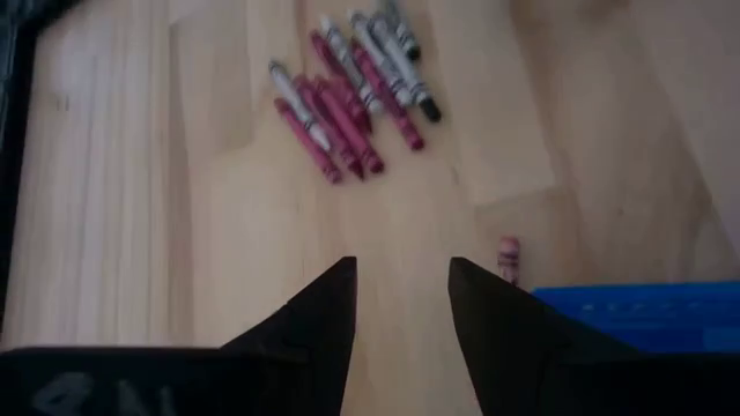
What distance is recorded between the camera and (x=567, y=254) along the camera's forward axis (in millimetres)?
169

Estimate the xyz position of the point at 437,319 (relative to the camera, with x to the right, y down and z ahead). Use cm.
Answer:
(3.3, 5.5, 18.8)

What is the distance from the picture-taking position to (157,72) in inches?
13.31

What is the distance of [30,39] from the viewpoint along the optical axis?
46.4 cm

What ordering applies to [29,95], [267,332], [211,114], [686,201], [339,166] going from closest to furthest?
[267,332] → [686,201] → [339,166] → [211,114] → [29,95]

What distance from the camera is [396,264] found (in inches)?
8.01

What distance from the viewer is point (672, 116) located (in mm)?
161

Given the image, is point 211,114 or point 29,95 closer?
point 211,114

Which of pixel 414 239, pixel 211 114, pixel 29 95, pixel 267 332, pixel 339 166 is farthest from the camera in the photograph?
pixel 29 95

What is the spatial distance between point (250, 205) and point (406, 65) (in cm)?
13.8

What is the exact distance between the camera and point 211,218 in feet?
0.892

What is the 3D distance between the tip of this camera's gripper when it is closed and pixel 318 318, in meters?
0.046

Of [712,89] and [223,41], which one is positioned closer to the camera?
[712,89]

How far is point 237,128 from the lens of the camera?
277 mm

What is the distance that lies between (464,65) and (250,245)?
175 millimetres

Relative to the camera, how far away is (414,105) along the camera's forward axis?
216 millimetres

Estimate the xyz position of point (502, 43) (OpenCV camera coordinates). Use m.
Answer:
(0.070, -0.091, 0.201)

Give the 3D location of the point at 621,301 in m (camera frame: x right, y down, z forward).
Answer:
(0.083, 0.030, 0.124)

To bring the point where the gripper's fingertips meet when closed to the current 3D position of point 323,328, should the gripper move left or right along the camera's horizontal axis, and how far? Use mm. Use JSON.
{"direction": "left", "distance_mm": 19}

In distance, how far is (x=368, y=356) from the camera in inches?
7.90

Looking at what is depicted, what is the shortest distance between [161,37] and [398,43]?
25.4 cm

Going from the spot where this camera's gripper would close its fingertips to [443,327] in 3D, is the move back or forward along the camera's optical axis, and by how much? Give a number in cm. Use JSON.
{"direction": "forward", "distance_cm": 7.7}

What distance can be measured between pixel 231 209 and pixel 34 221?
0.923 feet

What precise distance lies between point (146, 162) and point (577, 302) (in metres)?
0.335

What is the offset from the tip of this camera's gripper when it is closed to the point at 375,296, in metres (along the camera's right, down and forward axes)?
(-0.009, 0.028, 0.096)

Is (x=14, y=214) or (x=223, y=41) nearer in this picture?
(x=223, y=41)

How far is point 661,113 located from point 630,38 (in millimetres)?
40
